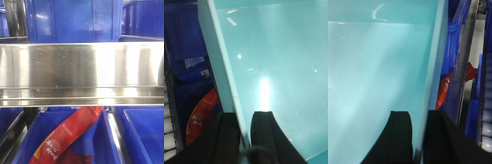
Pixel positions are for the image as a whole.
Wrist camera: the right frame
**Question:** What distance separates the slanting steel bar at (462, 68) from the camera? (Unit: inches)
**Answer:** Its depth is about 19.9 in.

**Question:** What distance separates the spot at (420, 80) from the camera? (Unit: inches)
**Answer:** Its depth is about 8.6 in.

**Question:** What distance separates the spot at (330, 60) from the camera? (Unit: inches)
**Answer:** Its depth is about 9.2 in.

**Question:** What distance separates the spot at (455, 71) from the camera? (Unit: inches)
**Answer:** Its depth is about 19.3 in.

**Question:** What distance separates the spot at (419, 95) from the camera? (Unit: inches)
**Answer:** Its depth is about 8.5 in.

**Question:** What distance separates the spot at (338, 80) from the camera? (Unit: inches)
**Answer:** Its depth is about 8.9 in.

